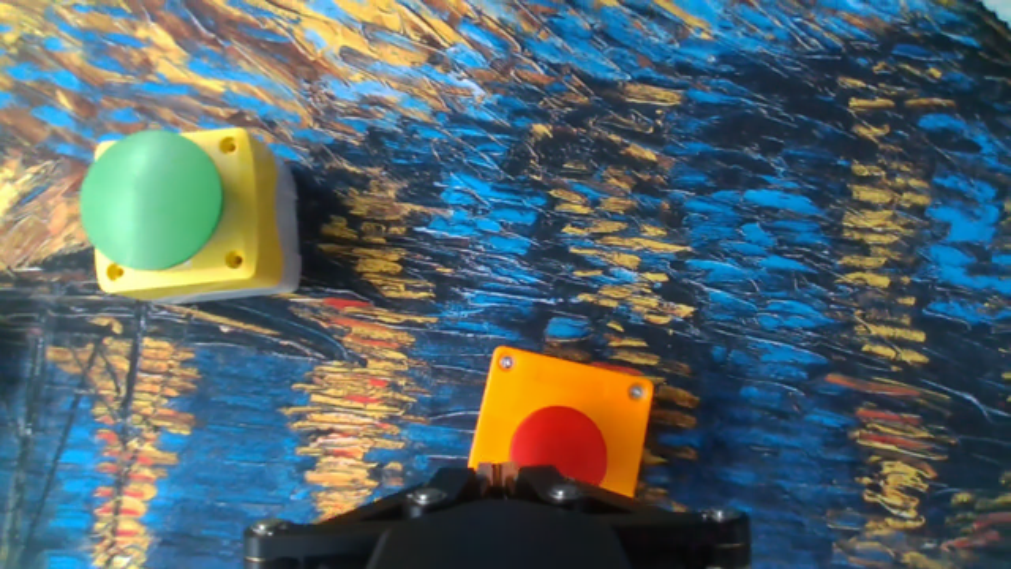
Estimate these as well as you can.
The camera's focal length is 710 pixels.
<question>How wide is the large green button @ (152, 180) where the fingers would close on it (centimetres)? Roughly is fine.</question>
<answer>6 centimetres or so.</answer>
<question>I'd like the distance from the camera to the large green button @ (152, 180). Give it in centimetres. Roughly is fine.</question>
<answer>Maybe 30 centimetres.</answer>
